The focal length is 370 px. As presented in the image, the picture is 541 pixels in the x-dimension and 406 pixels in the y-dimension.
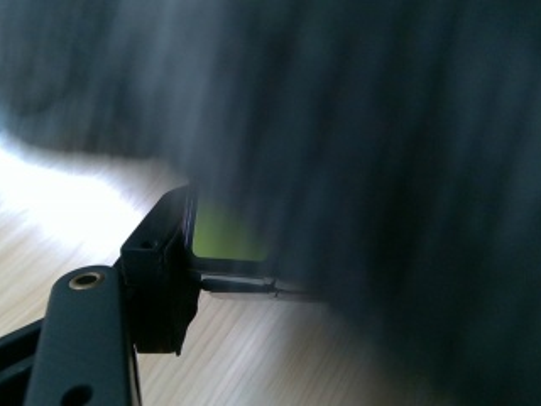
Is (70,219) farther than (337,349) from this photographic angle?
Yes

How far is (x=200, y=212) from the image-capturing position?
83mm

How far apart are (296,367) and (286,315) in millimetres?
27

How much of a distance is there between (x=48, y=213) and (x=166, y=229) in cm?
26.1

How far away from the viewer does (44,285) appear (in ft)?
0.802

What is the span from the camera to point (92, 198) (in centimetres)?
29.6

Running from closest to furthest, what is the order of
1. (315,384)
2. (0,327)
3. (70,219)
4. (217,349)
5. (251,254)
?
(251,254)
(315,384)
(217,349)
(0,327)
(70,219)

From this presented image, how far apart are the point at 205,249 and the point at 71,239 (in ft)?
0.735

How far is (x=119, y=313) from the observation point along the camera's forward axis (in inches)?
2.58

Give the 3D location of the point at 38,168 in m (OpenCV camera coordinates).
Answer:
(-0.220, -0.033, 0.348)

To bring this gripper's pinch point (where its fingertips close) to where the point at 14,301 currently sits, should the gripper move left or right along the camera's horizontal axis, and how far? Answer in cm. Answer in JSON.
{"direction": "left", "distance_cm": 17.9}

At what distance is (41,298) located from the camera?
238 millimetres

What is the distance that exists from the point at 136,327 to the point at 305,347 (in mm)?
115

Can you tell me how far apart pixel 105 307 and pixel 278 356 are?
12.7 centimetres

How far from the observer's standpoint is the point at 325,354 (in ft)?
0.566

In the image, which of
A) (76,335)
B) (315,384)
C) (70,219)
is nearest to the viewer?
(76,335)

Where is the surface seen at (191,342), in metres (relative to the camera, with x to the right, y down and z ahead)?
(-0.041, 0.073, 0.192)

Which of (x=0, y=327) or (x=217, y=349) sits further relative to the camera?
(x=0, y=327)

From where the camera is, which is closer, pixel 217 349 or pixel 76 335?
pixel 76 335

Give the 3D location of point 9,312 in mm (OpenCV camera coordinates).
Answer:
(-168, 70, 236)

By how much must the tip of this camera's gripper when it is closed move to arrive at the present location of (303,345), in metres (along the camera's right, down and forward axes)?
(0.005, 0.062, 0.064)

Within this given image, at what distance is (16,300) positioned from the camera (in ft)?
0.792

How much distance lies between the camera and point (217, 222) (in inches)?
3.28

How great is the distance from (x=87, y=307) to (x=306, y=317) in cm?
13.6

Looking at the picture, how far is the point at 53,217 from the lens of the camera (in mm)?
291

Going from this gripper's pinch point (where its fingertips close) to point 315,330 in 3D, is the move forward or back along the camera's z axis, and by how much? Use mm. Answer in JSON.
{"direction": "forward", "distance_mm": 68}

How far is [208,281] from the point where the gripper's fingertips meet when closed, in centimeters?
3.7
